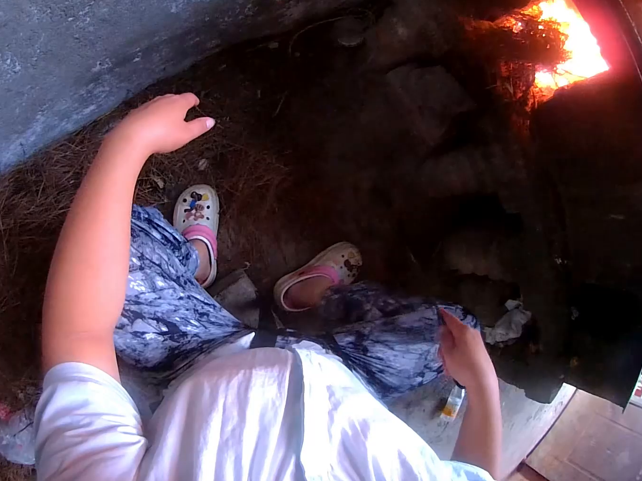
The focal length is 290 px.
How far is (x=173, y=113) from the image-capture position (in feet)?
0.82

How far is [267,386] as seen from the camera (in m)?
0.23

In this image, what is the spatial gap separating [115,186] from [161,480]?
0.24 meters

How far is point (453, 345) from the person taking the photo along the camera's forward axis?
362 mm

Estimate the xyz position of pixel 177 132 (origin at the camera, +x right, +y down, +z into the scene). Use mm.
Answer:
(-141, -111, 251)

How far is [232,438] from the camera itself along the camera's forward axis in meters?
0.17

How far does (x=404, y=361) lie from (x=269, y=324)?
253mm

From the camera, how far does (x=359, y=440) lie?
212 mm

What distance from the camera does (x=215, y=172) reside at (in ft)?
2.24

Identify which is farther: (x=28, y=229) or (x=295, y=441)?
(x=28, y=229)

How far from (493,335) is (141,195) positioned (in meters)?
1.13

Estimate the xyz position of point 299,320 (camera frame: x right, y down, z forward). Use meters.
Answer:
(-0.055, 0.216, 0.758)

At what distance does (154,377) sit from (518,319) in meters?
1.00

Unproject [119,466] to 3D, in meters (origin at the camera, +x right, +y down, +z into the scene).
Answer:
(-0.122, 0.151, 0.110)

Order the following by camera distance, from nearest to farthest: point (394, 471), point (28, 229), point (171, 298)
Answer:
point (394, 471)
point (171, 298)
point (28, 229)

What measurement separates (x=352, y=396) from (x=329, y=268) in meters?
0.48

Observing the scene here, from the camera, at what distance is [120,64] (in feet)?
1.47

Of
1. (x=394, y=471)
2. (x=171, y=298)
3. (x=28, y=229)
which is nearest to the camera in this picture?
(x=394, y=471)

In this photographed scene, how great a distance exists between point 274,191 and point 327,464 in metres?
0.60

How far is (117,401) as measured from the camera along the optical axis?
16.2 cm

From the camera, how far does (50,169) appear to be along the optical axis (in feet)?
1.61

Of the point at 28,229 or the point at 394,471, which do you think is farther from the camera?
the point at 28,229

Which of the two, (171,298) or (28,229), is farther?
(28,229)
